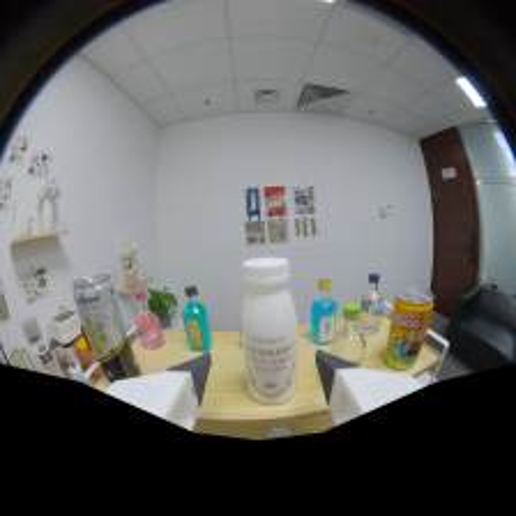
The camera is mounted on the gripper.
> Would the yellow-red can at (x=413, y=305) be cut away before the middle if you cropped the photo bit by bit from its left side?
no
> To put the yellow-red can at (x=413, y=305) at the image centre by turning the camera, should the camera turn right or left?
right
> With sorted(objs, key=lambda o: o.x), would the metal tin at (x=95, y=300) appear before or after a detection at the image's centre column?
before
